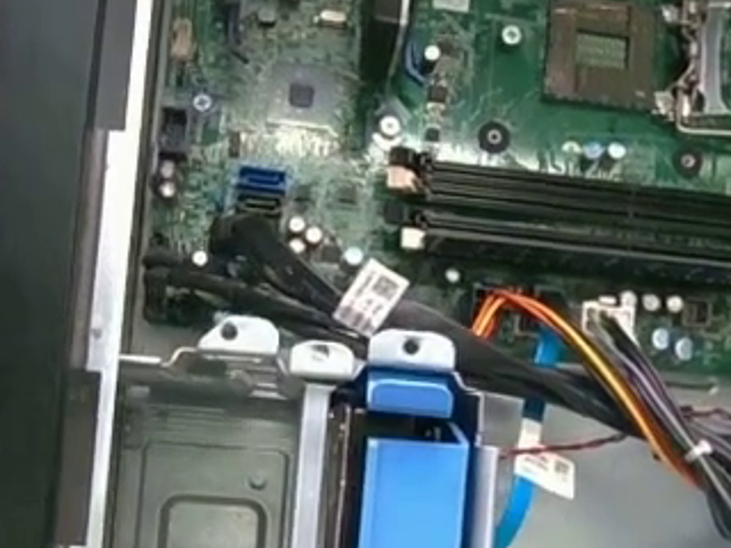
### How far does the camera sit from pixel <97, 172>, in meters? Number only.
0.171

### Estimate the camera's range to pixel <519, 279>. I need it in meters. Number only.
0.327

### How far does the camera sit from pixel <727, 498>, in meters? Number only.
0.265

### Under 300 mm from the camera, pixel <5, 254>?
Yes

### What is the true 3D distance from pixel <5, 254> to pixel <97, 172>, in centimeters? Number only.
2.2

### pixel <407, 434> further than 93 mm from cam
Yes

